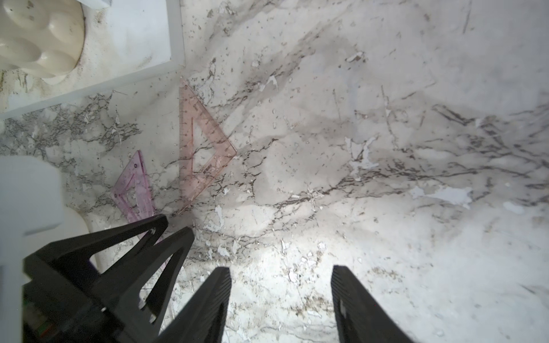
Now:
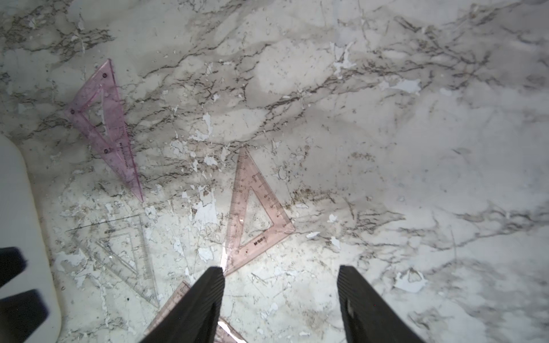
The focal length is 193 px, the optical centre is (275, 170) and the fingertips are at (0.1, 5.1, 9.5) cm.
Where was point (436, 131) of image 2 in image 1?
[495, 257]
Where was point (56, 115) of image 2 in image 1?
[106, 195]
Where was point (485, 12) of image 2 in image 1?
out of view
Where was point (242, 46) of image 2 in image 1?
[248, 140]
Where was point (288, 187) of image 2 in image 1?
[299, 292]
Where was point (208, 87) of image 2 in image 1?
[219, 181]
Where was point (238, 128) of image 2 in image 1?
[247, 224]
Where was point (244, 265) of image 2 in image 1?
out of view
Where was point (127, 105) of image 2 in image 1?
[154, 192]
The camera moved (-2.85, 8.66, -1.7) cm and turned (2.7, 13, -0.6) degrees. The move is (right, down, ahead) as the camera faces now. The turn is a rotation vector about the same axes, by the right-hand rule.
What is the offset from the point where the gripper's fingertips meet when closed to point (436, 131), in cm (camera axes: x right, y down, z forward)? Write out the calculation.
Same point in image 1: (495, 257)
Lens distortion: small
With the camera's turn undone = (495, 257) rotated by (-2.7, -13, 0.6) degrees = (416, 252)
Disparity in y = 252 - 131 = 121 px
Pixels from centre = 252 - 170 = 82 px
Depth = (focal length * move down - pixels from centre * move ahead) / disparity = (193 * 8.66 - 82 * (-1.7)) / 121 = (1671.38 - (-139.4)) / 121 = 1810.78 / 121 = 15.0 cm
Right of the camera = (x - centre x) * depth / focal length = (436 - 275) * 15.0 / 193 = 12.5 cm
Down from the camera = (y - centre y) * depth / focal length = (131 - 170) * 15.0 / 193 = -3.0 cm
From the fingertips = (right, down, depth) - fingertips = (12.5, -3.0, 15.0) - (0.1, 5.1, 9.5) = (12.4, -8.1, 5.5) cm
Between the fingers? no
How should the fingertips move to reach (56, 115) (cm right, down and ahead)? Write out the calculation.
Same point in image 1: (106, 195)
Lens distortion: small
With the camera's turn undone = (106, 195) rotated by (-2.7, -13, 0.6) degrees = (5, 210)
Disparity in y = 210 - 115 = 95 px
Pixels from centre = 210 - 170 = 40 px
Depth = (focal length * move down - pixels from centre * move ahead) / disparity = (193 * 8.66 - 40 * (-1.7)) / 95 = (1671.38 - (-68)) / 95 = 1739.38 / 95 = 18.3 cm
Right of the camera ≈ -21.0 cm
Down from the camera ≈ -4.9 cm
From the fingertips = (right, down, depth) - fingertips = (-21.0, -4.9, 18.3) - (0.1, 5.1, 9.5) = (-21.1, -10.0, 8.8) cm
Between the fingers? no
